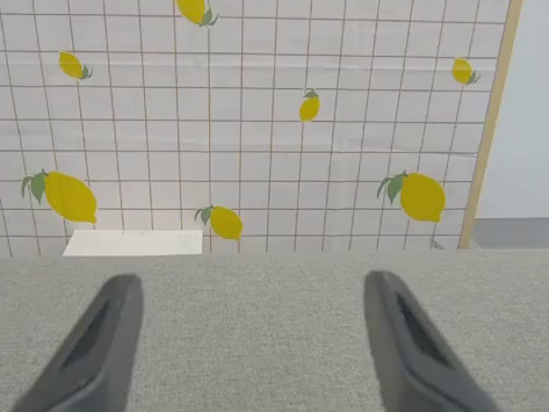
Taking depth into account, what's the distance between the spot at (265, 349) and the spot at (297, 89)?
Around 623 millimetres, point to point.
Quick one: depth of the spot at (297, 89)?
Roughly 887 millimetres from the viewpoint.
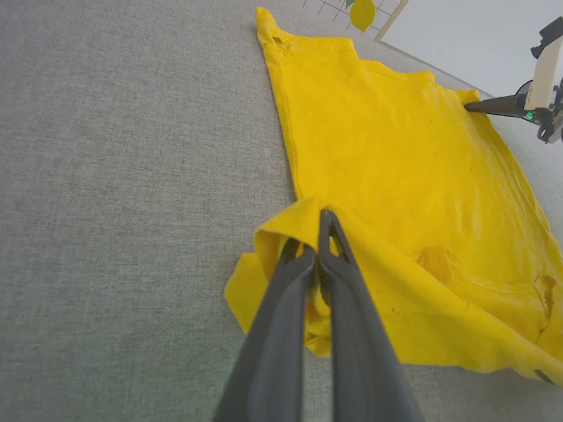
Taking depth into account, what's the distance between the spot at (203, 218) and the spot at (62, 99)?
Around 102 millimetres, point to point.
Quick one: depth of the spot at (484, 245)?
Roughly 251 millimetres from the viewpoint.
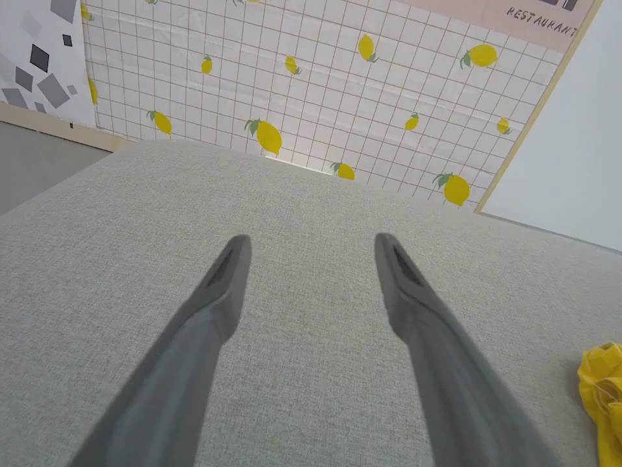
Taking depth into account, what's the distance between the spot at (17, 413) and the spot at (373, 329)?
Around 219 millimetres, point to point.
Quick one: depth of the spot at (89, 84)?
Roughly 908 millimetres from the viewpoint.
